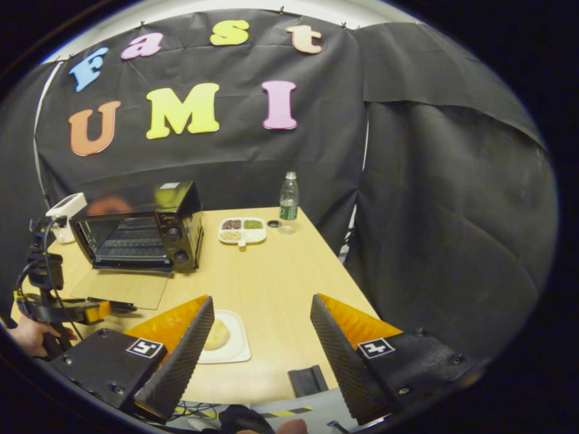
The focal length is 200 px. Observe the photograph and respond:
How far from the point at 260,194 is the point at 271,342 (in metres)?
0.77

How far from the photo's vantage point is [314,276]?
0.47 meters

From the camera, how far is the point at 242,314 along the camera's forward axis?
345 millimetres

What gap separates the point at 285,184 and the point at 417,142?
2.016 ft

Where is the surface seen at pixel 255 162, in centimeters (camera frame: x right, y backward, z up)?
(-15.2, -88.4, 28.9)

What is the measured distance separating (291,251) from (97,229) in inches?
22.79

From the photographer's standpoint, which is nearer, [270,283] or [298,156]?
[270,283]

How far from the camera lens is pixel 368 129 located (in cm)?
90.3

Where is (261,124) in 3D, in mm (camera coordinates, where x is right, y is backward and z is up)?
(-118, -830, 493)

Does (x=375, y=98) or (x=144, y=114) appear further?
(x=375, y=98)

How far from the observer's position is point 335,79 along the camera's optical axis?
0.79 meters

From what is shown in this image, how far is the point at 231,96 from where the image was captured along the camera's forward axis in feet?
2.43

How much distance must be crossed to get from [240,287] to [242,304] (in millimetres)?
52

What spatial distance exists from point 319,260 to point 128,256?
1.678 ft

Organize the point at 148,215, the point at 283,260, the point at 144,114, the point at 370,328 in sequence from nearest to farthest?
the point at 370,328
the point at 148,215
the point at 283,260
the point at 144,114

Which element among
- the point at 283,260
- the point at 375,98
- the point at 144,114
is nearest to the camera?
the point at 283,260

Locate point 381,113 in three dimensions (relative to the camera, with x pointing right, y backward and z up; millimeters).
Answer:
(482, -792, 582)

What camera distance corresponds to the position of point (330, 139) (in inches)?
36.45

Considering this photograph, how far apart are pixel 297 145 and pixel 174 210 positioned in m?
0.72

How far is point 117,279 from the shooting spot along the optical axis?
0.35 meters

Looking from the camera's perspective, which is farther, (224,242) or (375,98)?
(375,98)

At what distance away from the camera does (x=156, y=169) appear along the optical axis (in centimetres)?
75.0

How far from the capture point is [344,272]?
47.7 cm
